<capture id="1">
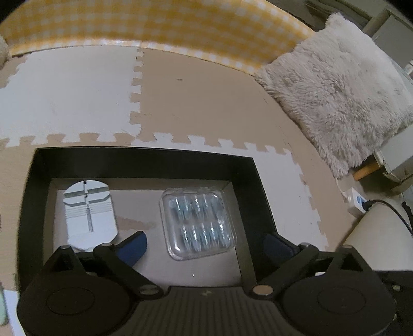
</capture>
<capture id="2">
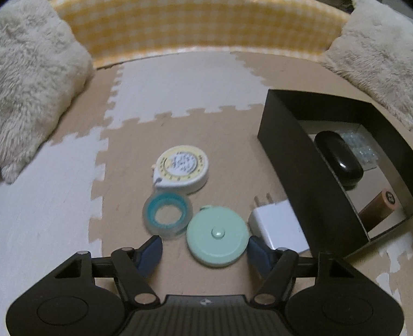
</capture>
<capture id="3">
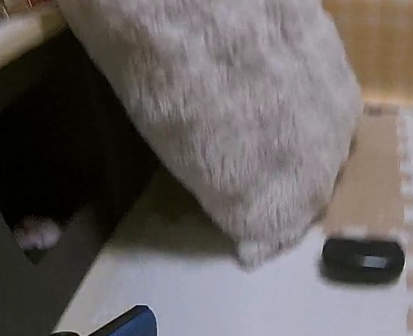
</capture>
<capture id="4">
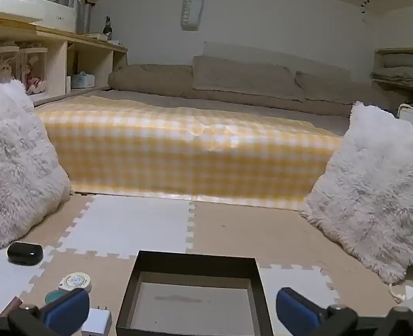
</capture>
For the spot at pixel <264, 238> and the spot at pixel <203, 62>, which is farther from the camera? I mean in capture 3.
spot at pixel <264, 238>
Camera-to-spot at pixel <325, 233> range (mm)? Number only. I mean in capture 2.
129
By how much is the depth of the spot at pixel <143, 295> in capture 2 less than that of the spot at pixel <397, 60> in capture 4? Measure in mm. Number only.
1686
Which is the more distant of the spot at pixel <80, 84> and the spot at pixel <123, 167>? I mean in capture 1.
spot at pixel <80, 84>
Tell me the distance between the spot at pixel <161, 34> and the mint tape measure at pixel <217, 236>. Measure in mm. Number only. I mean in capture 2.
491
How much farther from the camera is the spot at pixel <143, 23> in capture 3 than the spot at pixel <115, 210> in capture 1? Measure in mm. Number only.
135
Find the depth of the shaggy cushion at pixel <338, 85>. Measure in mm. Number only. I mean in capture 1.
314
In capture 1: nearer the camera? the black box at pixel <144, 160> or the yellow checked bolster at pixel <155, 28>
black box
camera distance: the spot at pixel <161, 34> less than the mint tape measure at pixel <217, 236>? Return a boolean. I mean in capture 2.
false
